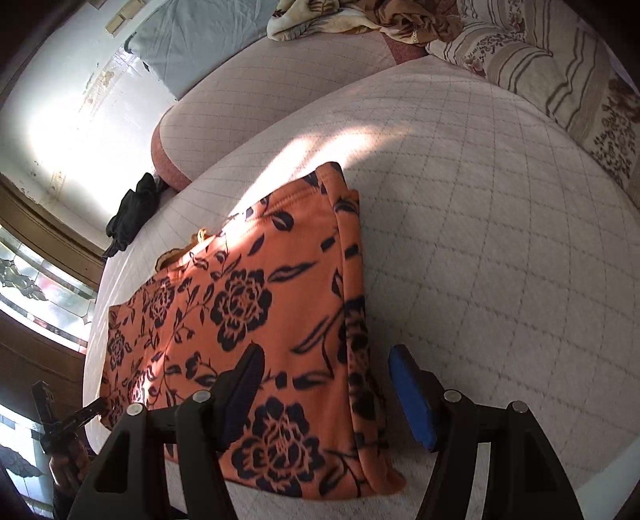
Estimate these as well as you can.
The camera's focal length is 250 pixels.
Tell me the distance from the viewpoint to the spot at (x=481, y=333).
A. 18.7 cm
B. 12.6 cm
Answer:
B
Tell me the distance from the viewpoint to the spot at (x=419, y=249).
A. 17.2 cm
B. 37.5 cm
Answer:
A
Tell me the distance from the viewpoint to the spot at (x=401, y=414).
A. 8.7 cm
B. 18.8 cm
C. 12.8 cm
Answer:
C
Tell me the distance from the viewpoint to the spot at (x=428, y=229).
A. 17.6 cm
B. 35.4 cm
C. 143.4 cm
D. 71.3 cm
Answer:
A
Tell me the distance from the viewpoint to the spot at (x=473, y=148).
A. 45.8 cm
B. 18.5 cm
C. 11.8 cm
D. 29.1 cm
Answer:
B
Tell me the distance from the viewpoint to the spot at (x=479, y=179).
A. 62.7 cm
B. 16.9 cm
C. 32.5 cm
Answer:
B
